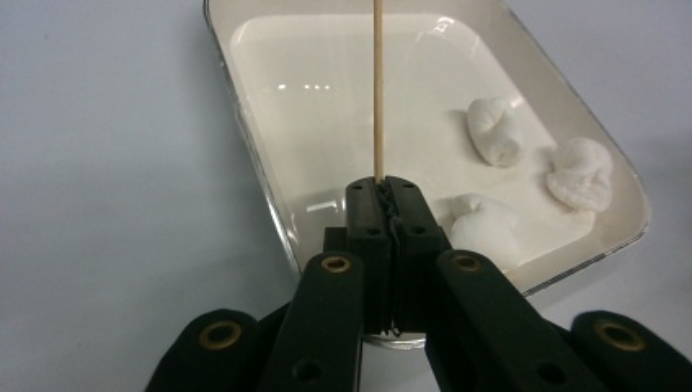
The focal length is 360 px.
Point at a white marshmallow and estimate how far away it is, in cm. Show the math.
Position in the image: (496, 134)
Opposite edges: (484, 100), (506, 165)
Size in the image = √((506 − 484)² + (165 − 100)²) = 69 px
True size ≈ 2.8 cm
Distance from the camera = focal length × true size / size in the image = 360 × 2.8 / 69 = 14.6 cm
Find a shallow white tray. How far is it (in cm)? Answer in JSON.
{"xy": [464, 54], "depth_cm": 18.1}
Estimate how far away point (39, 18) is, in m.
0.13
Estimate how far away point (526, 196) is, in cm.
14.7
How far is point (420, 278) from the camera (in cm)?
7.3
